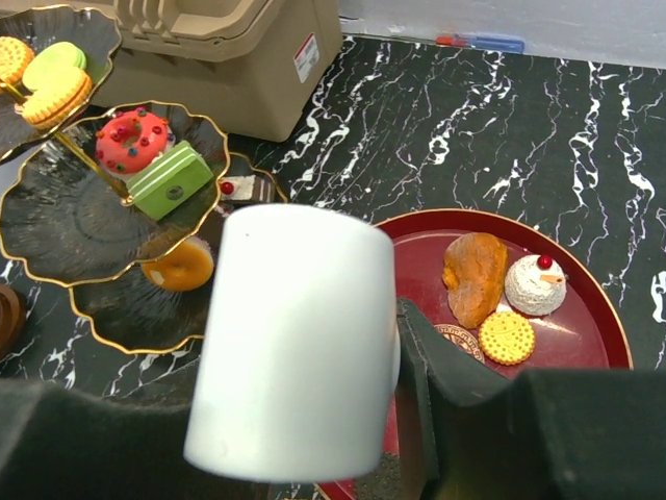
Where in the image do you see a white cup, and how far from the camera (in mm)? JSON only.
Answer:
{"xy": [290, 333], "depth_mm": 80}

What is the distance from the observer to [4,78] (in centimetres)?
30.5

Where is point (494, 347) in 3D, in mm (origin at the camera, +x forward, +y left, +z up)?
(388, -143, -86)

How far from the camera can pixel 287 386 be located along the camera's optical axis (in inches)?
2.99

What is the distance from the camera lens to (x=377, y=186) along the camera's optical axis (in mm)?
523

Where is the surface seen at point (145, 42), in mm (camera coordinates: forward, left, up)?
(466, 187, 208)

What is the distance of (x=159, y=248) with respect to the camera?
36.2 cm

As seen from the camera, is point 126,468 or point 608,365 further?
point 608,365

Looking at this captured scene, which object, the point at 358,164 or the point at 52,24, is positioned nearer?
the point at 52,24

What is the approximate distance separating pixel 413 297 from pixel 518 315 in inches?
3.95

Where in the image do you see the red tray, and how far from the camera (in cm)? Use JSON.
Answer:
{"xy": [592, 339], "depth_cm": 38.2}

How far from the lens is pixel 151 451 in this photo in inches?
2.01

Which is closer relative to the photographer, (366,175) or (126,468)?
(126,468)

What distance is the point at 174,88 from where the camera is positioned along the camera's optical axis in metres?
0.557

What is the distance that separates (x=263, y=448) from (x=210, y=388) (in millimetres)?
13

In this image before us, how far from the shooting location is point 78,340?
1.692ft

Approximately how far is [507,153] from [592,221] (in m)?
0.122

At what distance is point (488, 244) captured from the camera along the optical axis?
0.426 m

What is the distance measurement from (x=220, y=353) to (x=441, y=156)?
484mm
